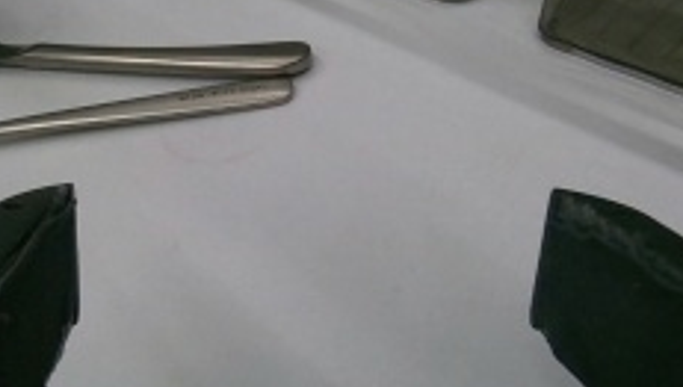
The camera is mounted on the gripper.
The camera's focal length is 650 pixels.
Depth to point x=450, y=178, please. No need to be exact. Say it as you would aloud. Seven inches.
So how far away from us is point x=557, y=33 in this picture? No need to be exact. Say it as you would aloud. Nine inches.
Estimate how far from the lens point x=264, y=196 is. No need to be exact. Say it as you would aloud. Seven inches.
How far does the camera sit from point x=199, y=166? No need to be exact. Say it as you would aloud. Eight inches.
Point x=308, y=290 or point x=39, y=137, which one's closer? Point x=308, y=290.
